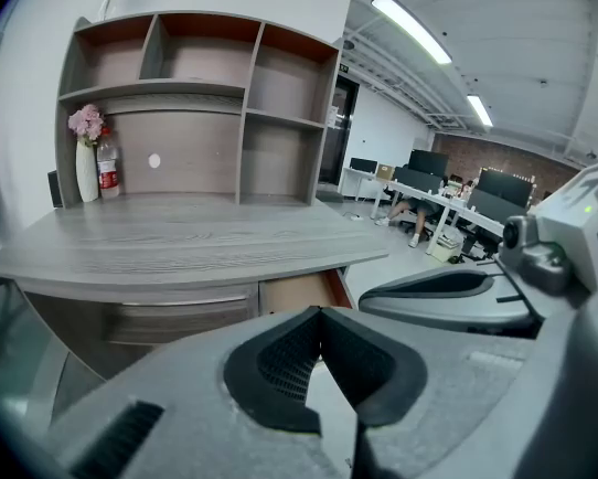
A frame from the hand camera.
Operator: Distance from point <253, 115> to point <372, 269> in cm?
Robot: 148 cm
Operator: Depth of point <245, 140> from the viewer in cm?
Robot: 52 cm
Operator: How much larger is the depth of point <388, 125> than that of point <253, 115> in cm?
Robot: 292 cm
Operator: Am I right that point <372, 144> is closer to the camera than point <279, 306>, or not? Write 1 for yes and 0 for no.
Robot: 0
Operator: Tell me which of point <372, 269> and point <404, 99> sits nearer to the lens.
Robot: point <372, 269>
Operator: need distance point <372, 144> to point <388, 125>
Report lengths in cm.
Robot: 76 cm
